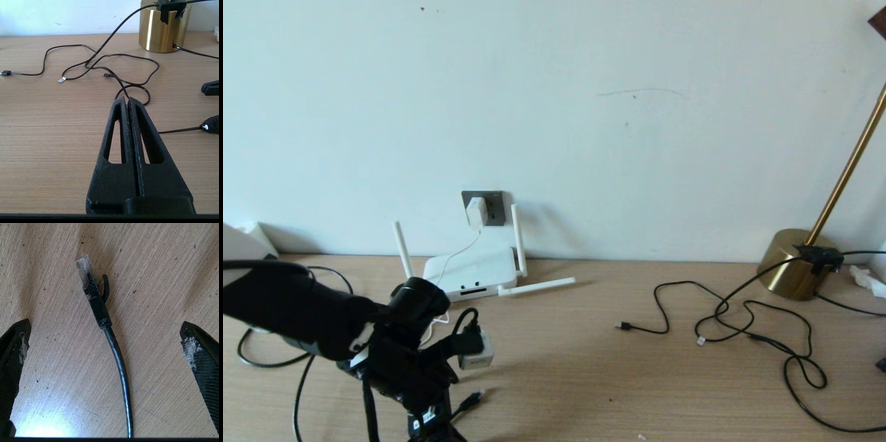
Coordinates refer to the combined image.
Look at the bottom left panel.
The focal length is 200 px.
Depth to pixel (51,347), please. Answer in inches. about 5.1 in
Which is at less depth: pixel (129,423) or pixel (53,304)? pixel (53,304)
Which is the more faraway one, pixel (58,405) or pixel (70,320)? pixel (58,405)
Is pixel (128,260) less than 2.7 in out from the lens? (Y/N) N
What distance separates pixel (51,347) from pixel (53,304) in inches? about 1.2 in
How far from the camera would you say pixel (104,271) is in inches? about 4.5 in
